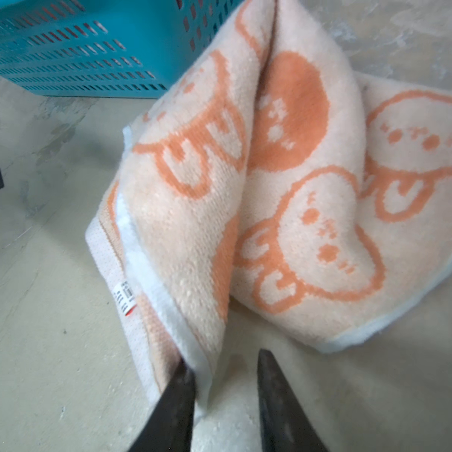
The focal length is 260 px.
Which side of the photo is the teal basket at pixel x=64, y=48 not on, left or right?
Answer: right
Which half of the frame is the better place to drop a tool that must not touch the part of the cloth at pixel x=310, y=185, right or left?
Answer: left
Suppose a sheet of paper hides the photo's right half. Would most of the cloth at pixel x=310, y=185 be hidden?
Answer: yes
